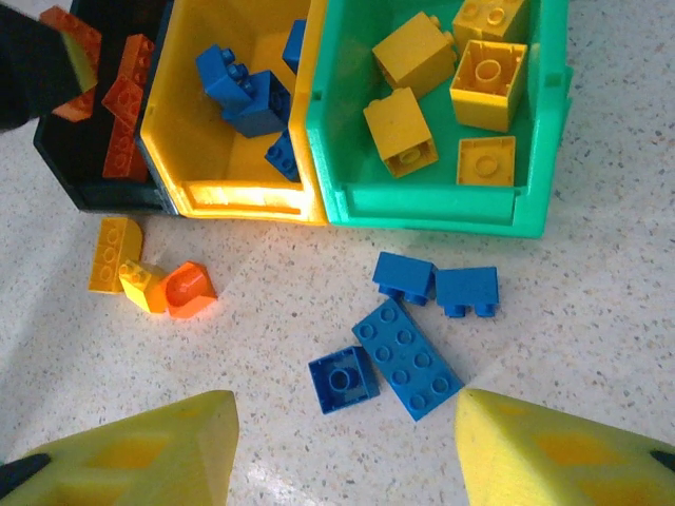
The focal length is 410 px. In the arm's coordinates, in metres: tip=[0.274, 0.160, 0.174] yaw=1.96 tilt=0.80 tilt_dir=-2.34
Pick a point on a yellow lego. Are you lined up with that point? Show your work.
Yellow lego: pixel (113, 253)
Going straight down, the gripper lands at: (446, 383)
Gap right in the image ≈ -0.263 m
Gap up in the image ≈ 0.101 m
Image right, in the arm's axes = (cos(yaw), sin(yaw)) = (cos(1.96), sin(1.96)) = (-0.379, 0.925)
Image up, in the arm's axes = (-sin(yaw), cos(yaw)) = (-0.925, -0.379)
Move = gap right × image right + gap up × image up = -0.263 × (-0.379, 0.925) + 0.101 × (-0.925, -0.379) = (0.006, -0.282) m
New position = tip + move = (0.274, 0.160) + (0.006, -0.282) = (0.280, -0.122) m
Length of the move = √(0.006² + (-0.282)²) = 0.282 m
Lined up (within 0.02 m)? 0.282 ≥ 0.02, so no
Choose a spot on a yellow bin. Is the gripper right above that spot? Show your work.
Yellow bin: pixel (237, 195)
Going straight down, the gripper lands at: (446, 383)
Gap right in the image ≈ -0.122 m
Gap up in the image ≈ 0.119 m
Image right, in the arm's axes = (cos(yaw), sin(yaw)) = (cos(1.96), sin(1.96)) = (-0.379, 0.925)
Image up, in the arm's axes = (-sin(yaw), cos(yaw)) = (-0.925, -0.379)
Move = gap right × image right + gap up × image up = -0.122 × (-0.379, 0.925) + 0.119 × (-0.925, -0.379) = (-0.064, -0.158) m
New position = tip + move = (0.274, 0.160) + (-0.064, -0.158) = (0.210, 0.002) m
Length of the move = √((-0.064)² + (-0.158)²) = 0.170 m
Lined up (within 0.02 m)? 0.170 ≥ 0.02, so no
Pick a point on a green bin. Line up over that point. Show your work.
Green bin: pixel (432, 200)
Going straight down, the gripper lands at: (446, 383)
Gap right in the image ≈ 0.004 m
Gap up in the image ≈ 0.094 m
Image right, in the arm's axes = (cos(yaw), sin(yaw)) = (cos(1.96), sin(1.96)) = (-0.379, 0.925)
Image up, in the arm's axes = (-sin(yaw), cos(yaw)) = (-0.925, -0.379)
Move = gap right × image right + gap up × image up = 0.004 × (-0.379, 0.925) + 0.094 × (-0.925, -0.379) = (-0.088, -0.032) m
New position = tip + move = (0.274, 0.160) + (-0.088, -0.032) = (0.186, 0.128) m
Length of the move = √((-0.088)² + (-0.032)²) = 0.094 m
Lined up before moving (within 0.02 m)? 0.094 ≥ 0.02, so no
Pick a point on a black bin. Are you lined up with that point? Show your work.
Black bin: pixel (95, 190)
Going straight down, the gripper lands at: (446, 383)
Gap right in the image ≈ -0.265 m
Gap up in the image ≈ 0.150 m
Image right, in the arm's axes = (cos(yaw), sin(yaw)) = (cos(1.96), sin(1.96)) = (-0.379, 0.925)
Image up, in the arm's axes = (-sin(yaw), cos(yaw)) = (-0.925, -0.379)
Move = gap right × image right + gap up × image up = -0.265 × (-0.379, 0.925) + 0.150 × (-0.925, -0.379) = (-0.038, -0.302) m
New position = tip + move = (0.274, 0.160) + (-0.038, -0.302) = (0.236, -0.142) m
Length of the move = √((-0.038)² + (-0.302)²) = 0.304 m
Lined up (within 0.02 m)? 0.304 ≥ 0.02, so no
